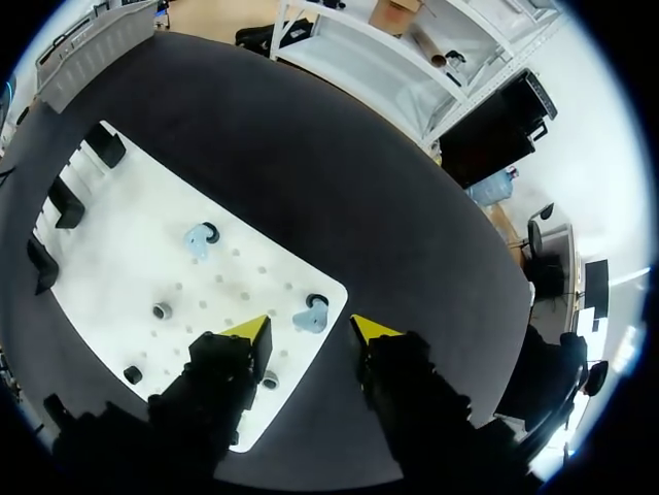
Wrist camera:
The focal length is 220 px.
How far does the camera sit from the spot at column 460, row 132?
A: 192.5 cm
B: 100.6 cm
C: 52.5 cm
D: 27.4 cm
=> B: 100.6 cm
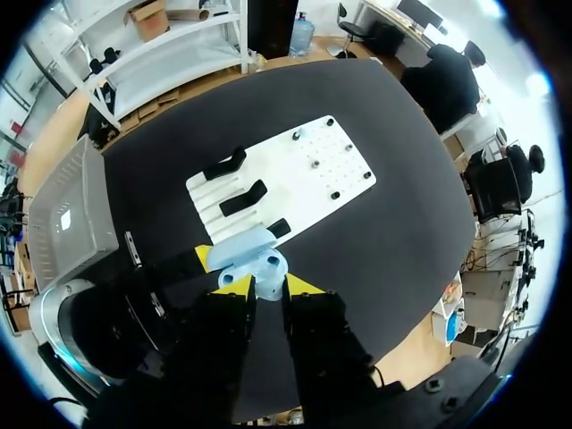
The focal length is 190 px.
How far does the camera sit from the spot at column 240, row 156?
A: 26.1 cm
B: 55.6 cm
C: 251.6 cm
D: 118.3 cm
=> A: 26.1 cm
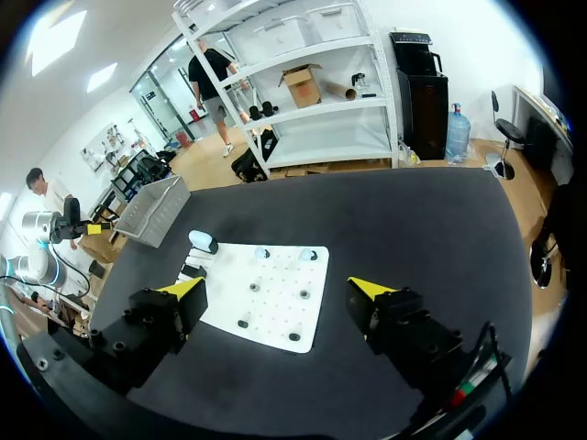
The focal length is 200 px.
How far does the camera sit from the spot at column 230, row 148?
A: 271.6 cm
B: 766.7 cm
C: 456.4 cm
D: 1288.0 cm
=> A: 271.6 cm
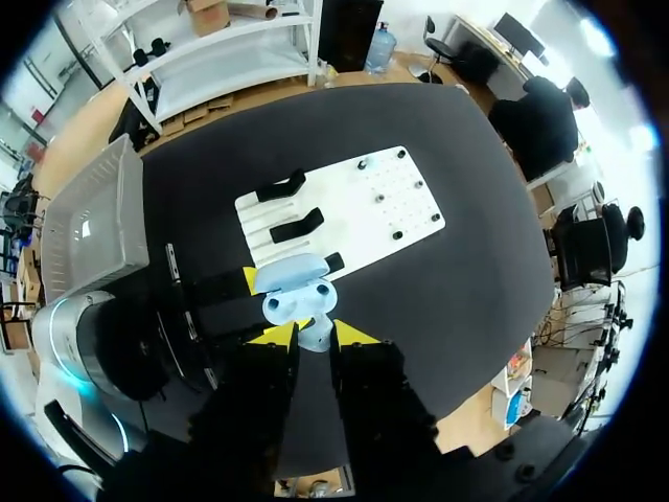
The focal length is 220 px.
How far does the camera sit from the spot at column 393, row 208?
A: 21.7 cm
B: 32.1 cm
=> B: 32.1 cm
